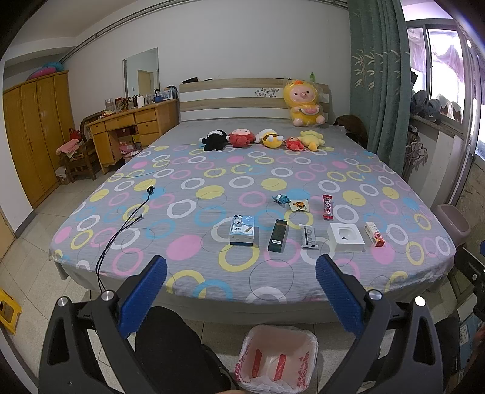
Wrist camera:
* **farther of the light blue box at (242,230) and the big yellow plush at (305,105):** big yellow plush
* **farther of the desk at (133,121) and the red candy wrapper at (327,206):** desk
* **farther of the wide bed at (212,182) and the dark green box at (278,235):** wide bed
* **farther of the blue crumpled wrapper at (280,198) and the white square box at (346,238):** blue crumpled wrapper
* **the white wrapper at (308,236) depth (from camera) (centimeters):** 50
